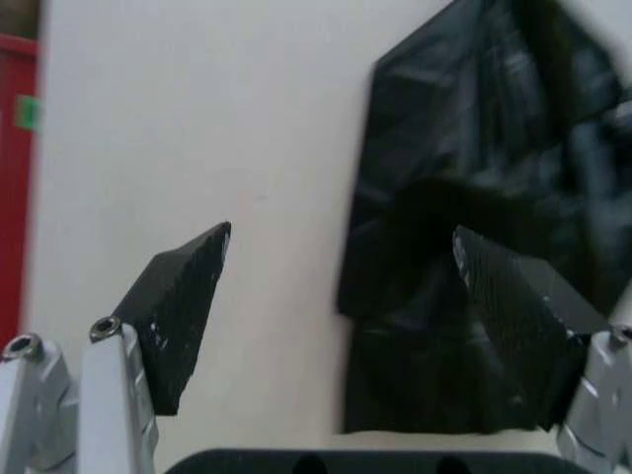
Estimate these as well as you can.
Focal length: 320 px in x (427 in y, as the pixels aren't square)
the spot at pixel [300, 333] distance from viewpoint	43.6 centimeters.
the spot at pixel [376, 215] distance to camera	39.8 centimeters.
range to the spot at pixel [64, 68]	37.7 centimeters.
the spot at pixel [590, 153]–the spot at pixel [376, 215] distance	27.2 centimeters.
the spot at pixel [590, 153] z-depth	39.5 centimeters.
